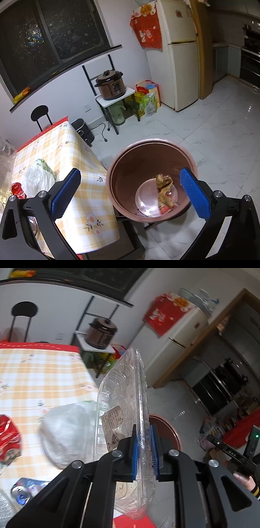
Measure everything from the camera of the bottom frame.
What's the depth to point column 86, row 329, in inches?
51.1 in

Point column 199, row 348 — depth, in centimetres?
168.2 cm

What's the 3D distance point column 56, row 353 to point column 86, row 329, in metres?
1.072 m

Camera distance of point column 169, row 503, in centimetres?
94.9 cm

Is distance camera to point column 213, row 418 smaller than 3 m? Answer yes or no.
yes

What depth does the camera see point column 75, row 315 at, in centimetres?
106.7 cm

